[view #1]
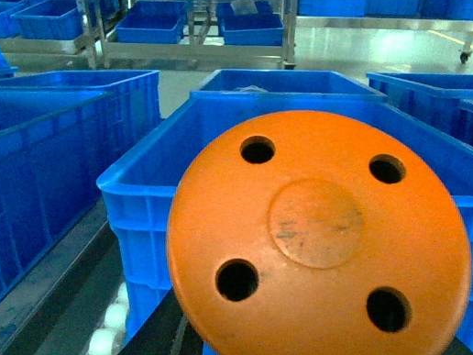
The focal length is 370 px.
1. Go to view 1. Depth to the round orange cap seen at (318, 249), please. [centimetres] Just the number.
6.6
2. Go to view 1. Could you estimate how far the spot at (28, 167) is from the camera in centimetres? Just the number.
42.3
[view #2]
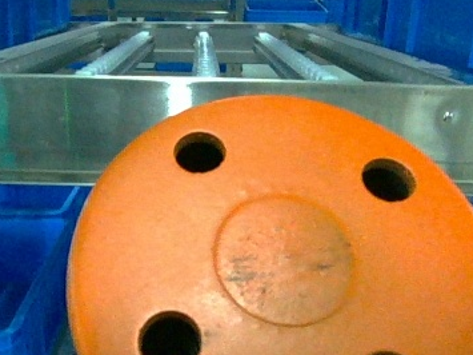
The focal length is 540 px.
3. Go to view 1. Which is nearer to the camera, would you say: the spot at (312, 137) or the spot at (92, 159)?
spot at (312, 137)
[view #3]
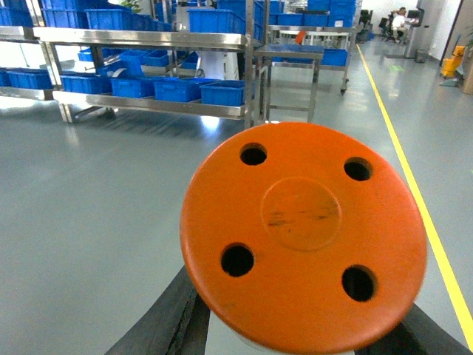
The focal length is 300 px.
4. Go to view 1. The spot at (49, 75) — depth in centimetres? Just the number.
104.5
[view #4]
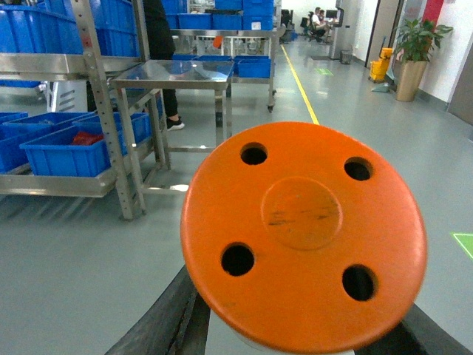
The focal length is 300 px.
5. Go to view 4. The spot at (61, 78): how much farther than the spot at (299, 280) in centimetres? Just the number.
111.5
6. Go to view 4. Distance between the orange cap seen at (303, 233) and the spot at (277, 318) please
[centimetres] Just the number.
2.2
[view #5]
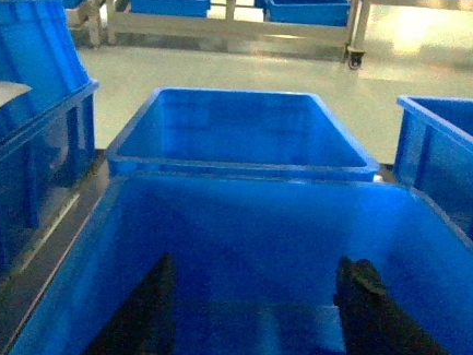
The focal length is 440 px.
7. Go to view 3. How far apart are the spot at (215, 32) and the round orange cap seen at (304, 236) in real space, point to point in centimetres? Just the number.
242.5
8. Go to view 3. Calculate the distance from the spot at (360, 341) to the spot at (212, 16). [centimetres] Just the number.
245.6
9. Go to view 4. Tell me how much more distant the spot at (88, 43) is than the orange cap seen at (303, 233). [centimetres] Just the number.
115.6
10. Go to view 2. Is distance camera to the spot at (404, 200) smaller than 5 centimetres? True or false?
false
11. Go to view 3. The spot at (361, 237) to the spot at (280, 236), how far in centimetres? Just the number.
2.1
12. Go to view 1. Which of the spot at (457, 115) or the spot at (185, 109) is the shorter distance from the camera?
spot at (185, 109)
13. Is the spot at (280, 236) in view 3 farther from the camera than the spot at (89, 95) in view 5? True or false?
false
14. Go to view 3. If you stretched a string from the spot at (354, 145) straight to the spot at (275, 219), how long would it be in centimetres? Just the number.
3.0
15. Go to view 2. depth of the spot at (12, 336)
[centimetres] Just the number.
72.7
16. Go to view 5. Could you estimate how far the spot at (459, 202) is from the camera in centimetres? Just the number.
67.2
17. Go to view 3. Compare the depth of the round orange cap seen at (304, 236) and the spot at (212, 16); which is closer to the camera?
round orange cap seen at (304, 236)
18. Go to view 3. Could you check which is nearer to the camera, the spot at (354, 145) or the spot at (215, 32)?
spot at (354, 145)
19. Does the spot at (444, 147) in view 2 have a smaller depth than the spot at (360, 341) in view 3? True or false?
false
